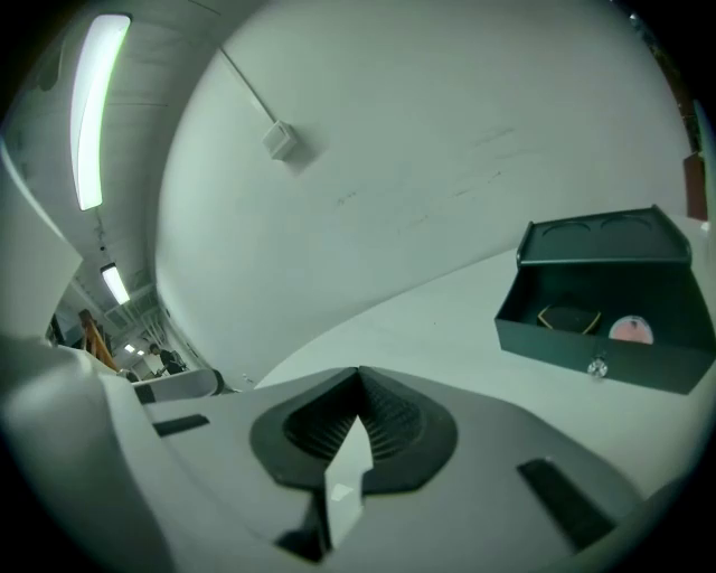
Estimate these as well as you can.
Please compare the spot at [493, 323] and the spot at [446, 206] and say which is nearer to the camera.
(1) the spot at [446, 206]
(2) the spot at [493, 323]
2
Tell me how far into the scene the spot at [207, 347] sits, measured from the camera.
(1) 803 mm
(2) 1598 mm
2
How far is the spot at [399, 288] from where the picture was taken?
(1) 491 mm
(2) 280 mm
1
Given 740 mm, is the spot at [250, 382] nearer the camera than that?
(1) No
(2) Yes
1
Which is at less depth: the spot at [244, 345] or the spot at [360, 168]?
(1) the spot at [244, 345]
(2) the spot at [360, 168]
2
